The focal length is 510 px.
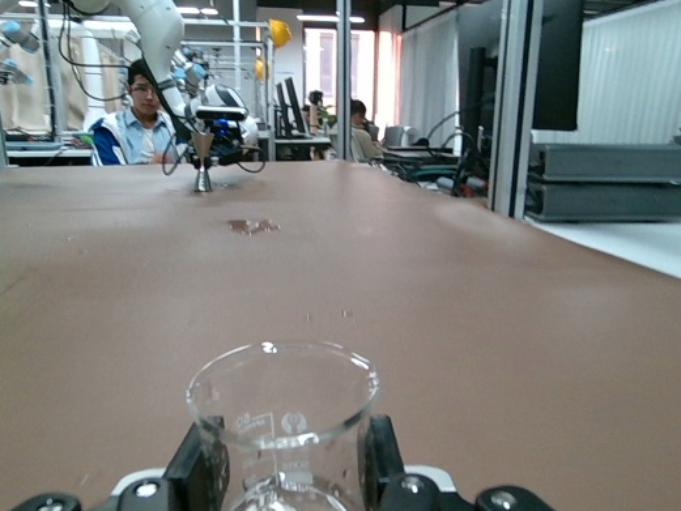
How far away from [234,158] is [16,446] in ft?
2.889

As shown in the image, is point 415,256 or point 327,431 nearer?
point 327,431

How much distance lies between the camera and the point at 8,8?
1.034m

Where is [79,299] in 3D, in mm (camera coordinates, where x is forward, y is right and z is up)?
(422, -222, -38)

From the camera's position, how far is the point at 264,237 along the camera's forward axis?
0.659 meters

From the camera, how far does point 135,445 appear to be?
235 millimetres

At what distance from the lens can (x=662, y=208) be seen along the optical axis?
82.4 centimetres

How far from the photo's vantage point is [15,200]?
0.945 m

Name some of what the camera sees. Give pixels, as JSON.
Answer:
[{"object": "small clear glass beaker", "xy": [284, 442]}]

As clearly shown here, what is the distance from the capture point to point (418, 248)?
0.599 m

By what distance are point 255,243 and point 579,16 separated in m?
0.812

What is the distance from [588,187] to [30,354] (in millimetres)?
790

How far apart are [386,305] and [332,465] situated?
296 millimetres

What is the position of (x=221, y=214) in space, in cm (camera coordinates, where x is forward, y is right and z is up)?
(80.4, -19.0, 6.5)

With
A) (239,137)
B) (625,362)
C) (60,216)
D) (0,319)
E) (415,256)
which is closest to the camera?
(625,362)

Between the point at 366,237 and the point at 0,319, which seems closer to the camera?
the point at 0,319

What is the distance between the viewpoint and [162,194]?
3.397 ft

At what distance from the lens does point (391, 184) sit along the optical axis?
1187mm
